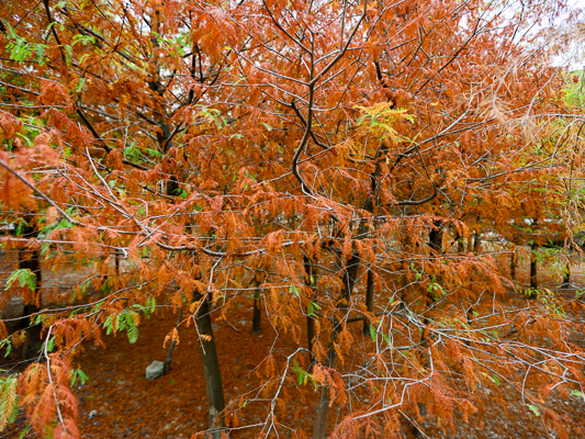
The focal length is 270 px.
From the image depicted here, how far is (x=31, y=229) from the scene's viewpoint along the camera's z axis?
704 cm

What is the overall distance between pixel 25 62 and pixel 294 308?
16.1 feet

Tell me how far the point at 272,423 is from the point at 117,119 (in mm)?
5010

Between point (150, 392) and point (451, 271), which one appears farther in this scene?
point (150, 392)

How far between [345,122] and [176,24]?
246cm

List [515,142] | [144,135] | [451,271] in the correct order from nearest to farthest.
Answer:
1. [451,271]
2. [515,142]
3. [144,135]

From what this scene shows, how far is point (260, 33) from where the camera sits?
9.35 ft

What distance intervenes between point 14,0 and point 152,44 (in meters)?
1.81

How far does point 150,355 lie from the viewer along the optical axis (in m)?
7.57

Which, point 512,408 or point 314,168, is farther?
point 512,408

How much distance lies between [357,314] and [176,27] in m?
5.93

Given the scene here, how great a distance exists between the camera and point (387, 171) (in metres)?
3.36

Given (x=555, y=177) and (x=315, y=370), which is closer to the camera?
(x=315, y=370)

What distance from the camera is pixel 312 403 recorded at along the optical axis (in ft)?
18.4

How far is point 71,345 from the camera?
2.38 m

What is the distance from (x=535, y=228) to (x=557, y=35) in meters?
5.17

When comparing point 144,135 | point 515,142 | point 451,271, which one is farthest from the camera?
point 144,135

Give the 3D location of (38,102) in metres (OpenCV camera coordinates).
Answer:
(-2.77, -1.28, 3.09)

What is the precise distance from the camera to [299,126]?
3693 millimetres

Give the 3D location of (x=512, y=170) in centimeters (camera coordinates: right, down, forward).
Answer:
(260, -58, 305)

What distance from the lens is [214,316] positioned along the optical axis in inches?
373

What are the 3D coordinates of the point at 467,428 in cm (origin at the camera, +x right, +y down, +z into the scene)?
(329, 392, 489)

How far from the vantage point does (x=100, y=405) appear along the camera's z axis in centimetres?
592
